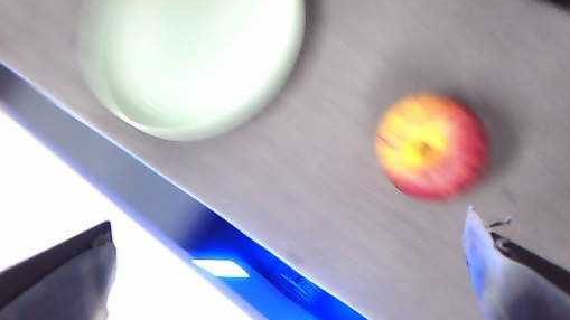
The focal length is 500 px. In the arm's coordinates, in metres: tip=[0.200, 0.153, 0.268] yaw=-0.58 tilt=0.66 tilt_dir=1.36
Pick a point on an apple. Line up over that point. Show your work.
Apple: pixel (432, 142)
Where the gripper would land: (387, 253)
Offset right in the image ≈ 0.037 m
Offset up in the image ≈ 0.067 m
Image right, in the arm's axes = (cos(yaw), sin(yaw)) = (cos(-0.58), sin(-0.58)) = (0.836, -0.548)
Image up, in the arm's axes = (-sin(yaw), cos(yaw)) = (0.548, 0.836)
Move = offset right × image right + offset up × image up = 0.037 × (0.836, -0.548) + 0.067 × (0.548, 0.836) = (0.068, 0.036) m
Target = tip + move = (0.200, 0.153) + (0.068, 0.036) = (0.268, 0.189) m
Distance to move = √(0.068² + 0.036²) = 0.077 m
Lined up already (within 0.02 m)? 0.077 ≥ 0.02, so no
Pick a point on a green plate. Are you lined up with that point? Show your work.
Green plate: pixel (190, 33)
Where the gripper would land: (387, 253)
Offset right in the image ≈ -0.167 m
Offset up in the image ≈ 0.192 m
Image right, in the arm's axes = (cos(yaw), sin(yaw)) = (cos(-0.58), sin(-0.58)) = (0.836, -0.548)
Image up, in the arm's axes = (-sin(yaw), cos(yaw)) = (0.548, 0.836)
Move = offset right × image right + offset up × image up = -0.167 × (0.836, -0.548) + 0.192 × (0.548, 0.836) = (-0.034, 0.252) m
Target = tip + move = (0.200, 0.153) + (-0.034, 0.252) = (0.166, 0.405) m
Distance to move = √((-0.034)² + 0.252²) = 0.254 m
Lined up (within 0.02 m)? 0.254 ≥ 0.02, so no
